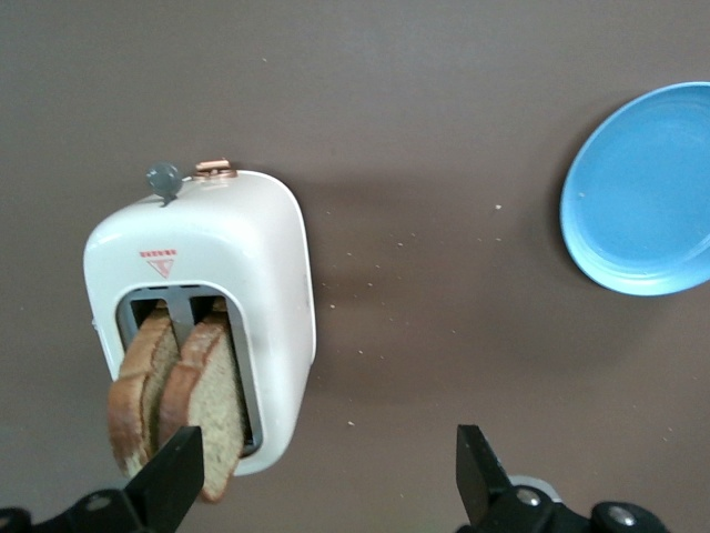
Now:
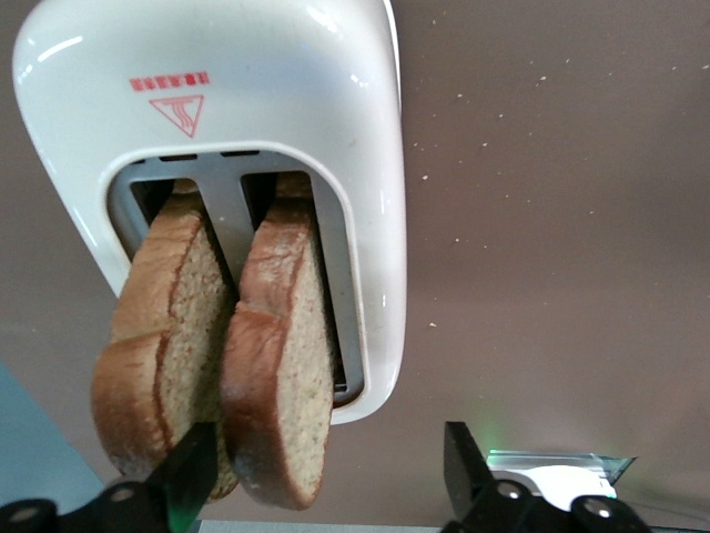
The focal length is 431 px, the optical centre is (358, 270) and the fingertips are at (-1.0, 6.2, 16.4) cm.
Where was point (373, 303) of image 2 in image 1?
[262, 373]
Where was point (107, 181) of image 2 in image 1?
[118, 299]
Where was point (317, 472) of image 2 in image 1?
[219, 484]
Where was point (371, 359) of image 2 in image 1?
[264, 416]
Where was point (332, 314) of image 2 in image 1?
[242, 385]
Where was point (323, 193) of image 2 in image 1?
[231, 307]
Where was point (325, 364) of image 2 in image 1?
[235, 417]
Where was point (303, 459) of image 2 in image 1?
[206, 461]
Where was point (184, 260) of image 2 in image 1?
[160, 339]
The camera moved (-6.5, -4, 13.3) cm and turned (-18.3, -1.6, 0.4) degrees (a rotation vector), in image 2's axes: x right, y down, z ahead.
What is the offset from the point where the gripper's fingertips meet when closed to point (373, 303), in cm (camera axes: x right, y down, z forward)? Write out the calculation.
Same point in image 1: (262, 373)
Lens distortion: small
With the camera's turn undone = (262, 373) rotated by (18.3, 1.6, -0.4) degrees = (277, 234)
Parallax in x = 277 - 373 = -96 px
Pixels from centre = 277 - 358 = -81 px
Depth = (focal length * move right - pixels from centre * move ahead) / parallax = (431 * (-6.5) - (-81) * 13.3) / (-96) = (-2801.5 - (-1077.3)) / (-96) = -1724.2 / (-96) = 18.0 cm
Right of the camera = (x - centre x) * depth / focal length = (373 - 358) * 18.0 / 431 = 0.6 cm
Down from the camera = (y - centre y) * depth / focal length = (303 - 270) * 18.0 / 431 = 1.4 cm
From the fingertips = (right, down, depth) - fingertips = (0.6, 1.4, 18.0) - (-1.0, 6.2, 16.4) = (1.6, -4.8, 1.6) cm
Is that point where the fingertips would close? no
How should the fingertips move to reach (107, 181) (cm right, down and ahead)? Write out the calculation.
Same point in image 1: (118, 299)
Lens distortion: small, but the shift is too small to rely on once the turn is undone
Depth by eye: about 14.9 cm
Right of the camera = (x - centre x) * depth / focal length = (107 - 358) * 14.9 / 431 = -8.7 cm
Down from the camera = (y - centre y) * depth / focal length = (181 - 270) * 14.9 / 431 = -3.1 cm
From the fingertips = (right, down, depth) - fingertips = (-8.7, -3.1, 14.9) - (-1.0, 6.2, 16.4) = (-7.7, -9.3, -1.5) cm
Is that point where the fingertips would close? no
